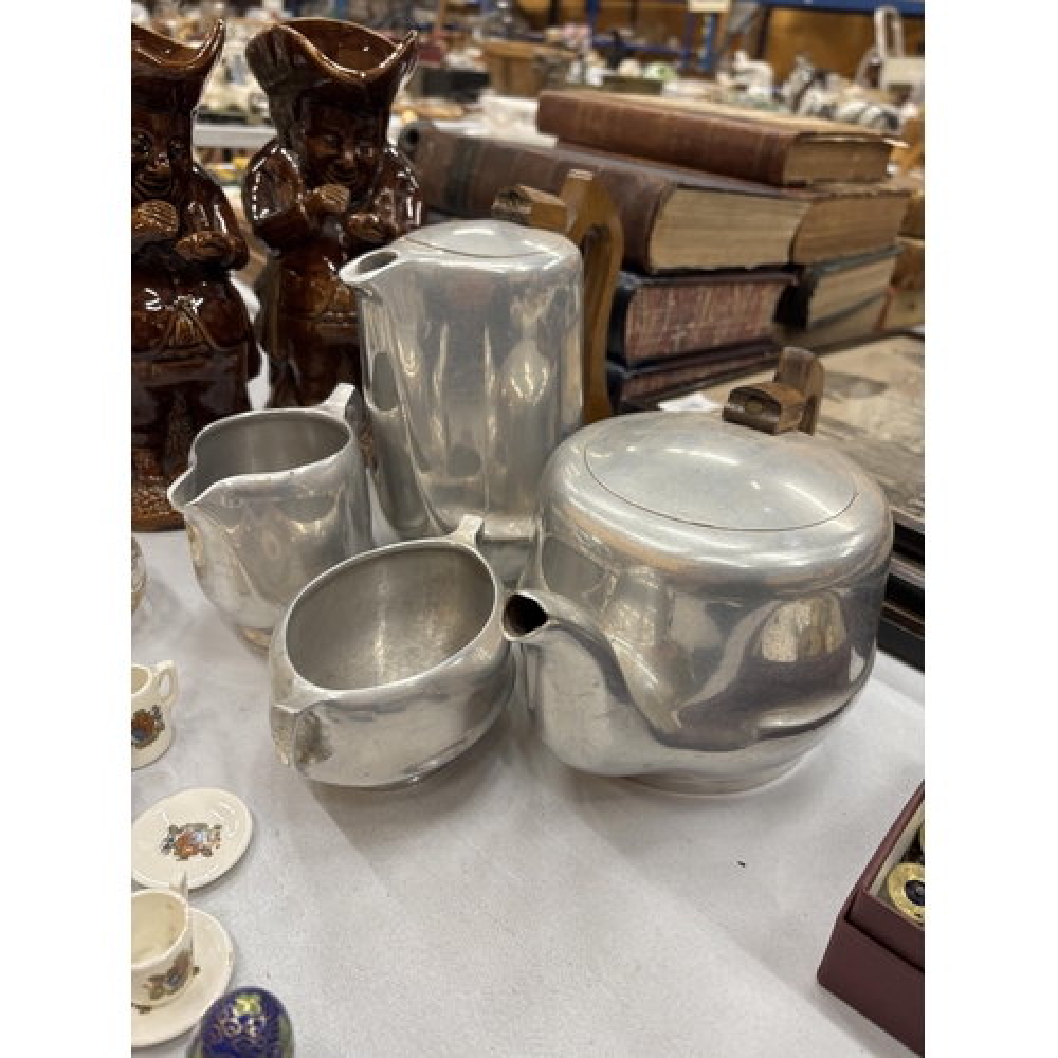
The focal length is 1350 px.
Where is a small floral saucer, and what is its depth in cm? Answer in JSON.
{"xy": [195, 991], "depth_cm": 46.0}
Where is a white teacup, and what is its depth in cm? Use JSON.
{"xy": [161, 942], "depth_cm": 46.6}
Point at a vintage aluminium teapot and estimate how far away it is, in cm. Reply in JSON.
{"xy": [703, 591], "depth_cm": 47.7}
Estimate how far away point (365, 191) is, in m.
0.685
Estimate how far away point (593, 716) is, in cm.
49.3
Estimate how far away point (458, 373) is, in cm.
58.5
